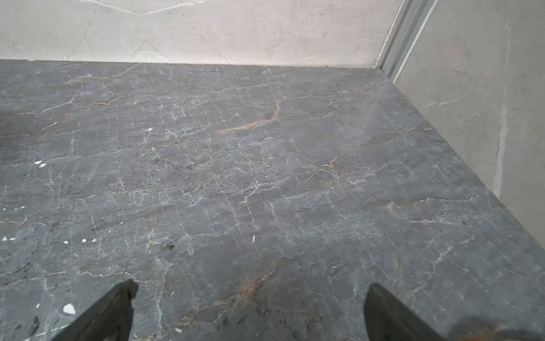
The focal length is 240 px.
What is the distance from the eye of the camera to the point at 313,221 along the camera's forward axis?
0.223 meters

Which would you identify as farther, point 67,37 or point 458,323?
point 67,37

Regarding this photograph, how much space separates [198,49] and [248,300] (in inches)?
14.67

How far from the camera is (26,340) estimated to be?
141 mm

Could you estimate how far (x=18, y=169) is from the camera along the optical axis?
0.213 meters

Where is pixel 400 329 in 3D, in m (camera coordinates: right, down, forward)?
(0.039, 0.045, 0.078)

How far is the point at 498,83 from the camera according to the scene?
30.7 centimetres

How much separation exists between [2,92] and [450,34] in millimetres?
626

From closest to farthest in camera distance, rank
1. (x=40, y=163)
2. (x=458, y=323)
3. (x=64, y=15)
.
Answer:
(x=458, y=323) < (x=40, y=163) < (x=64, y=15)

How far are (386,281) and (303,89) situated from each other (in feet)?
0.890

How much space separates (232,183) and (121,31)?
0.318 m

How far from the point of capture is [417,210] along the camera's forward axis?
24.8 centimetres

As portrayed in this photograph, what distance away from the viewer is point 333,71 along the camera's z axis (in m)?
0.428

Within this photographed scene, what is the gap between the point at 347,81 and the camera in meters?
0.410

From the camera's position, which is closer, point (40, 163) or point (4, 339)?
point (4, 339)

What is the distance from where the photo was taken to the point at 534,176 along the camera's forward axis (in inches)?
11.08

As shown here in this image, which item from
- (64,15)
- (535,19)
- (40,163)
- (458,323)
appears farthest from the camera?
(64,15)

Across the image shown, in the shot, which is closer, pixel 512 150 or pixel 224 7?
pixel 512 150

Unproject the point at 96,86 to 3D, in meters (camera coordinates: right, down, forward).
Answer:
(-0.250, -0.110, 0.313)

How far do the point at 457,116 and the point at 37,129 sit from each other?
54.3 centimetres

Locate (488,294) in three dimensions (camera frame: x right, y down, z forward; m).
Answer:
(0.169, 0.091, 0.204)

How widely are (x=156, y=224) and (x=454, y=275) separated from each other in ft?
0.827

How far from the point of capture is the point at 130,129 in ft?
0.878
